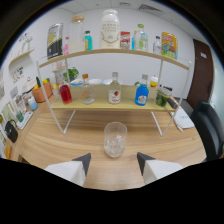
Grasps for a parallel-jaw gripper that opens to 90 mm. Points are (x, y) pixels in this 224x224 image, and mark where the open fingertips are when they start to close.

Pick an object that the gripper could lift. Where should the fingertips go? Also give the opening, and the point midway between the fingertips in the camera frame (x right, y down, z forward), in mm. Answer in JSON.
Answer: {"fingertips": [[101, 135], [129, 136]], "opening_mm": 83, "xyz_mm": [10, 69, 245]}

